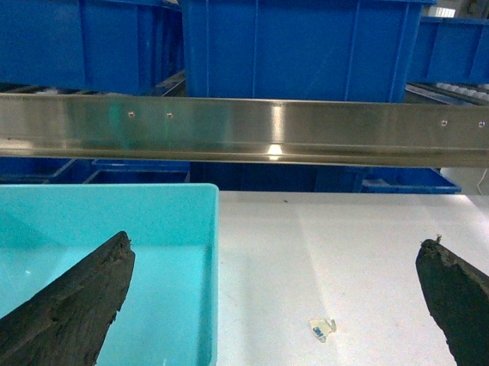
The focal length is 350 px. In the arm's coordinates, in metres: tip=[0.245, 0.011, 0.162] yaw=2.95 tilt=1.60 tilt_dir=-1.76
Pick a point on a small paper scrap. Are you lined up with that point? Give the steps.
Small paper scrap: pixel (323, 328)
Where the gripper would land if lowered vertically: below the picture
Gap right in the picture ≈ 0.080 m
Gap up in the picture ≈ 0.167 m
Picture right, in the arm's axes = (cos(yaw), sin(yaw)) = (cos(2.95), sin(2.95)) = (-0.982, 0.190)
Picture up, in the arm's axes = (-sin(yaw), cos(yaw)) = (-0.190, -0.982)
Move = gap right × picture right + gap up × picture up = 0.080 × (-0.982, 0.190) + 0.167 × (-0.190, -0.982) = (-0.110, -0.149) m
Target = tip + move = (0.245, 0.011) + (-0.110, -0.149) = (0.135, -0.138) m
Distance to move = √((-0.110)² + (-0.149)²) = 0.185 m
Lined up (within 0.02 m)? 0.185 ≥ 0.02, so no
